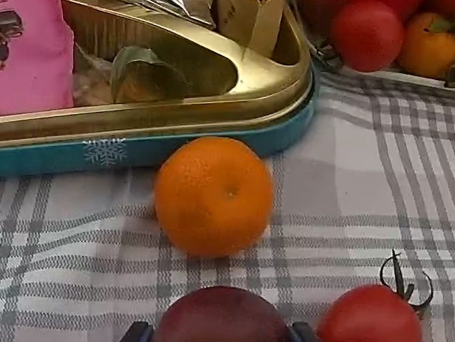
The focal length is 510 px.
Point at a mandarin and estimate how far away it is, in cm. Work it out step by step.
Location: (213, 195)
Endpoints: (213, 137), (213, 258)
Size in the image = 258 - 137 = 121 px
Actual size ≈ 4.2 cm
Distance from the camera = focal length * actual size / size in the image = 510 * 4.2 / 121 = 17.7 cm
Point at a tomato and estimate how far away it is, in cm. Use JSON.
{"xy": [370, 326], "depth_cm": 14.7}
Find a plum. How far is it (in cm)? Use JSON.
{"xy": [220, 341], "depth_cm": 12.6}
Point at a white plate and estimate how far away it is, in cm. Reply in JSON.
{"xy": [409, 79], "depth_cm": 23.8}
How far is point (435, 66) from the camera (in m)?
0.236
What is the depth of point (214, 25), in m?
0.214
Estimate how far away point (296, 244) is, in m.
0.192
